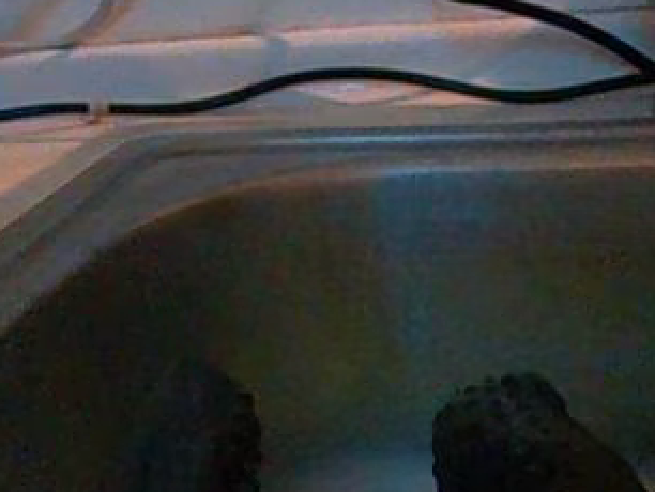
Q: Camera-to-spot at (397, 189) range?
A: approx. 0.364 m
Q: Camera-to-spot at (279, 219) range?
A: approx. 0.360 m
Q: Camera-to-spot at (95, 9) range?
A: approx. 0.465 m
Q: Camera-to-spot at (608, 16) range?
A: approx. 0.414 m
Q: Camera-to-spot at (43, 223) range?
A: approx. 0.321 m
